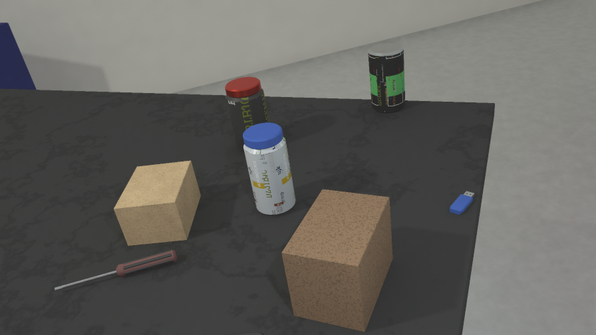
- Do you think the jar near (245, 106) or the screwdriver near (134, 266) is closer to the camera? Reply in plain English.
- That's the screwdriver.
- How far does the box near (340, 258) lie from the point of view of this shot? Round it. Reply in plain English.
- I'd say 20 inches.
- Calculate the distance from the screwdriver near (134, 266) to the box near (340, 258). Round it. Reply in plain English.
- 12 inches or so.
